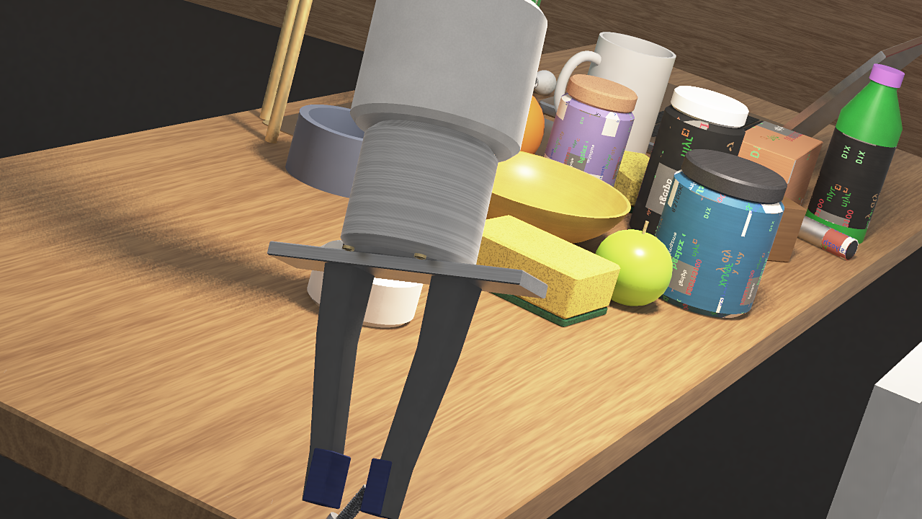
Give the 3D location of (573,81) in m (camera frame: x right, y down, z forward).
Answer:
(0.097, -0.154, 1.705)

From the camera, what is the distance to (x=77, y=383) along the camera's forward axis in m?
1.10

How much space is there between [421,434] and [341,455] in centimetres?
3.6

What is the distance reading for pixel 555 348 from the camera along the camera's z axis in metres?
1.36

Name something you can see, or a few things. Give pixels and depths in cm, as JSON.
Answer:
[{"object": "bottle", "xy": [859, 156], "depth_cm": 183.3}, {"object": "battery", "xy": [827, 238], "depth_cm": 179.9}]

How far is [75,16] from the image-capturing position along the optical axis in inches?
175.09

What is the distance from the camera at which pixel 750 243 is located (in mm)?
1508

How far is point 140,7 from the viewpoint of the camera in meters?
4.70

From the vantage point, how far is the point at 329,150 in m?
1.55

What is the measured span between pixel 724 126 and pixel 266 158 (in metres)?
0.38

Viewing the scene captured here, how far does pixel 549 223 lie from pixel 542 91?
0.58 m

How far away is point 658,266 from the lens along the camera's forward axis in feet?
4.83

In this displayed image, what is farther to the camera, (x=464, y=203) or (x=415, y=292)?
(x=415, y=292)

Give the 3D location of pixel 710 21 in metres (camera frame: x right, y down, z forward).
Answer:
(0.609, -0.581, 4.815)

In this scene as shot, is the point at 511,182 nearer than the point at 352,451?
No

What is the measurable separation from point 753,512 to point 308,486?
2.09 m

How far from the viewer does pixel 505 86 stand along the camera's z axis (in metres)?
0.79

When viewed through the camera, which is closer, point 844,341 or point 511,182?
point 511,182
